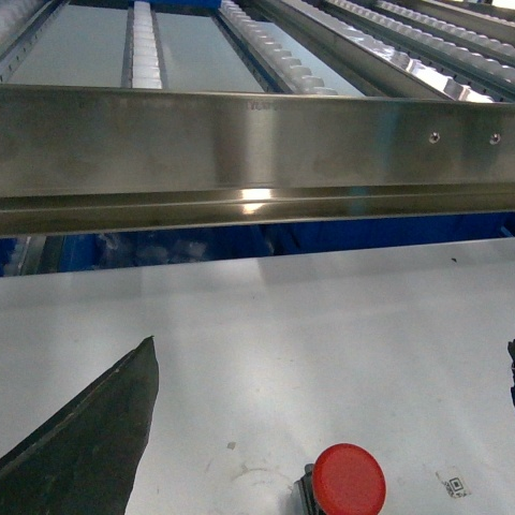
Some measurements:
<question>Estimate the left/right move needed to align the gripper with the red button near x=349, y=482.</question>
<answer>right 1.8 centimeters</answer>
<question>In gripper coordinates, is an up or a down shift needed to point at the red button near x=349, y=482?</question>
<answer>down</answer>
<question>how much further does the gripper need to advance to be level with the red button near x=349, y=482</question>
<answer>5.5 centimeters</answer>
